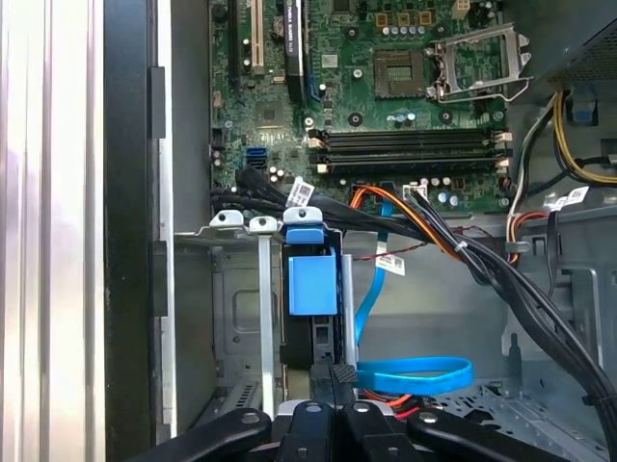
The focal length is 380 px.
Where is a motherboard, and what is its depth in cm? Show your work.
Position in the image: (326, 95)
Edges: (212, 106), (505, 106)
Size in pixels = 505 - 212 = 293 px
Physical size ≈ 24.2 cm
Distance = focal length * physical size / size in pixels = 380 * 24.2 / 293 = 31.4 cm
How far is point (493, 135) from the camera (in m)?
0.299
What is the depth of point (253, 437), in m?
0.100
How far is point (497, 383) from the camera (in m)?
0.317
